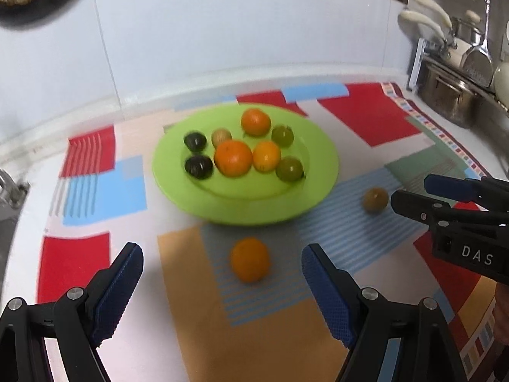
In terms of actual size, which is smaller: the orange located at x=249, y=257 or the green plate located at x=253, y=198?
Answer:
The orange
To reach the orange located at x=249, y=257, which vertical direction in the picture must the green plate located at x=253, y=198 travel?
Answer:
Down
